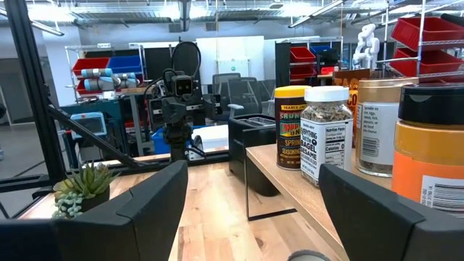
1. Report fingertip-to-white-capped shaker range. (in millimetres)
153 mm.
